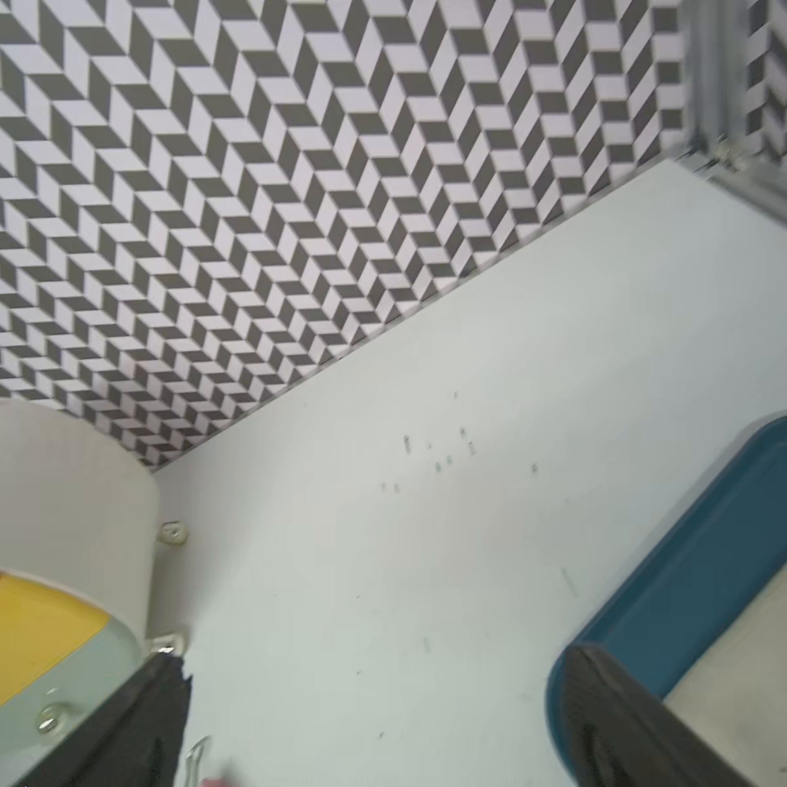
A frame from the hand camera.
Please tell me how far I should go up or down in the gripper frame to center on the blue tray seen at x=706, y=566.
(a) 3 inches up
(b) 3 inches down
b
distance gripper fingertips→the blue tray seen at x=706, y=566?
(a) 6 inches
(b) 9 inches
b
